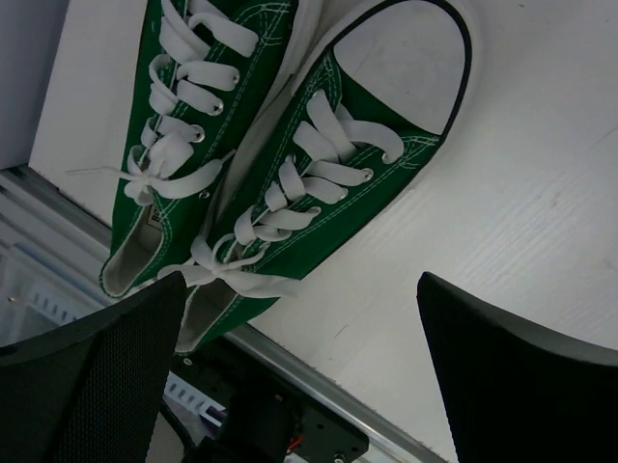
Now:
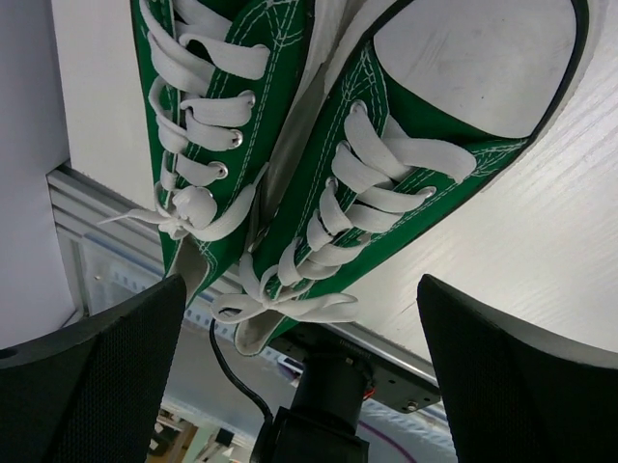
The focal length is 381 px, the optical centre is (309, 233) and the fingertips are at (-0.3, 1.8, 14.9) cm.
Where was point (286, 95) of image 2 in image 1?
[262, 87]
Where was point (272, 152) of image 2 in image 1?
[240, 145]
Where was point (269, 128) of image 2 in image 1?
[243, 116]
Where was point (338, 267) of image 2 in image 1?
[290, 233]
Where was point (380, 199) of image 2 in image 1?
[330, 171]
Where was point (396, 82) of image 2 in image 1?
[348, 76]
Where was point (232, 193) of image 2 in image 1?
[202, 159]
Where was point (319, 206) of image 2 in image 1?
[278, 174]
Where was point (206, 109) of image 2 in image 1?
[201, 70]
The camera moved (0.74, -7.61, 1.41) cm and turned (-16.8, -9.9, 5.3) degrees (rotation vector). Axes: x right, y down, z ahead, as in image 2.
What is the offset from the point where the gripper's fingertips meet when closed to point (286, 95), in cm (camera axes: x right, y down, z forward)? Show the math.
In image 1: (262, 87)
Lens distortion: small
Corrected for the turn = (262, 87) rotated by (16.8, 9.9, -5.3) degrees = (305, -57)
Parallax in y = -57 − 95 = -152 px
Pixels from centre = -57 − 233 = -290 px
Depth = (focal length × move down − pixels from centre × move ahead) / parallax = (381 × (-7.61) − (-290) × 1.41) / (-152) = (-2899.41 − (-408.9)) / (-152) = -2490.51 / (-152) = 16.4 cm
Right of the camera = (x − centre x) × depth / focal length = (286 − 309) × 16.4 / 381 = -1.0 cm
Down from the camera = (y − centre y) × depth / focal length = (95 − 233) × 16.4 / 381 = -5.9 cm
Offset = (right, down, depth) − fingertips = (-1.0, -5.9, 16.4) − (-0.3, 1.8, 14.9) = (-0.7, -7.7, 1.5) cm
Between the fingers? no
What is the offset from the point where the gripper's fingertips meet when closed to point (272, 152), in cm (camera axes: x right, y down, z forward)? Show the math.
In image 1: (240, 145)
Lens distortion: small
Corrected for the turn = (240, 145) rotated by (16.8, 9.9, -5.3) degrees = (289, 23)
Parallax in y = 23 − 152 = -129 px
Pixels from centre = 23 − 233 = -210 px
Depth = (focal length × move down − pixels from centre × move ahead) / parallax = (381 × (-7.61) − (-210) × 1.41) / (-129) = (-2899.41 − (-296.1)) / (-129) = -2603.31 / (-129) = 20.2 cm
Right of the camera = (x − centre x) × depth / focal length = (272 − 309) × 20.2 / 381 = -2.0 cm
Down from the camera = (y − centre y) × depth / focal length = (152 − 233) × 20.2 / 381 = -4.3 cm
Offset = (right, down, depth) − fingertips = (-2.0, -4.3, 20.2) − (-0.3, 1.8, 14.9) = (-1.7, -6.1, 5.3) cm
Between the fingers? no
